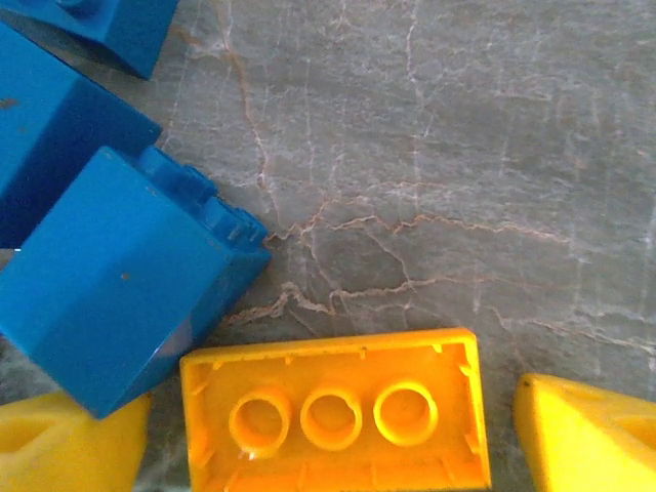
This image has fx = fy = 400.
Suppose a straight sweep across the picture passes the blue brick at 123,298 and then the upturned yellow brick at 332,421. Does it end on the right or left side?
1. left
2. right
2

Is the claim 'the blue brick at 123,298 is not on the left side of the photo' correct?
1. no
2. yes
1

